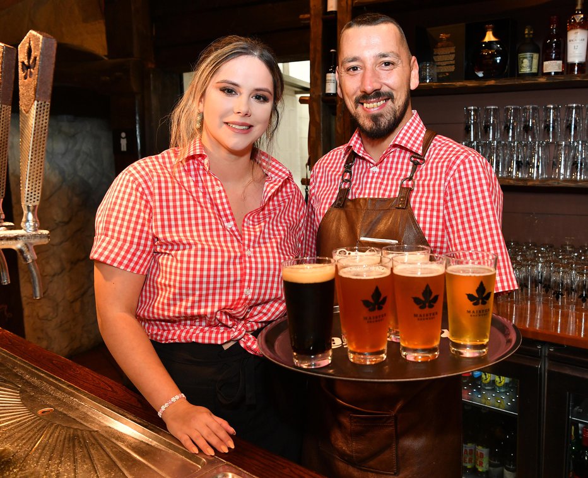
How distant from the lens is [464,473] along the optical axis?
2.82 metres

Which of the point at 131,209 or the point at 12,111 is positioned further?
the point at 12,111

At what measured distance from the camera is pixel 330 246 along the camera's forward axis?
182 cm

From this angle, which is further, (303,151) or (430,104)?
(303,151)

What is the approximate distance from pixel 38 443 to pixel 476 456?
2269mm

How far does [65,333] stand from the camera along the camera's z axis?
4945 mm

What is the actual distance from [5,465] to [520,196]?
291 centimetres

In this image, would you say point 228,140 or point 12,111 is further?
point 12,111

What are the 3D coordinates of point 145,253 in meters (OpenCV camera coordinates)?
(-0.41, 0.04, 1.54)

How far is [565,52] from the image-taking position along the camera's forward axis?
2.96 metres

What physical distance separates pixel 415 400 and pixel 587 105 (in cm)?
202

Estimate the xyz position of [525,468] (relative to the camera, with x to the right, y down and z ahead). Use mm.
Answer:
(1017, 1006, 2457)

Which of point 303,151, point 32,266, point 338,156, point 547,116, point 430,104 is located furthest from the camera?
point 303,151

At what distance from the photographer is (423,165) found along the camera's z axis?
1734 mm

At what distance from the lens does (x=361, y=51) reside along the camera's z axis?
1818 mm

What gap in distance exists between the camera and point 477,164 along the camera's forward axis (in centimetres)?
164

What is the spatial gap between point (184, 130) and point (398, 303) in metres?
1.03

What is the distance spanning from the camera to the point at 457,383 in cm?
167

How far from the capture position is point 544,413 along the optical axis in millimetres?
2387

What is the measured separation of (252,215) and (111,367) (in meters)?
3.49

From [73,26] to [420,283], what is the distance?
4.63 metres

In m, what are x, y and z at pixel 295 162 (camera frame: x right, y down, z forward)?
(0.02, -0.96, 7.05)

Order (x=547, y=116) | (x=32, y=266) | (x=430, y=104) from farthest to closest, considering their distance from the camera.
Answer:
(x=430, y=104), (x=547, y=116), (x=32, y=266)
